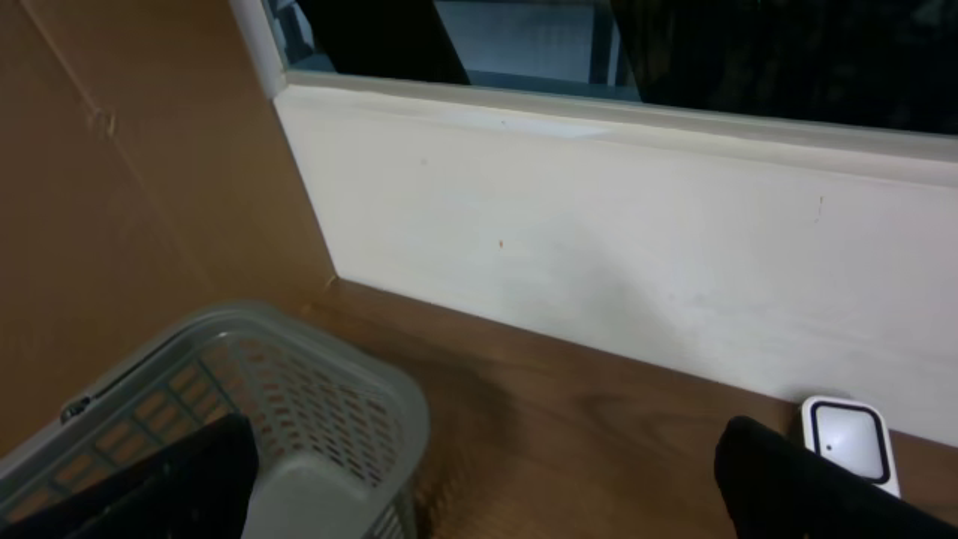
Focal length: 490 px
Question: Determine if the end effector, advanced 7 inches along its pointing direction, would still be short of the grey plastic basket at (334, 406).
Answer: yes

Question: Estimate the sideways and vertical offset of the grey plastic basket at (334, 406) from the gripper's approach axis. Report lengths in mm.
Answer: 154 to the left / 277 down

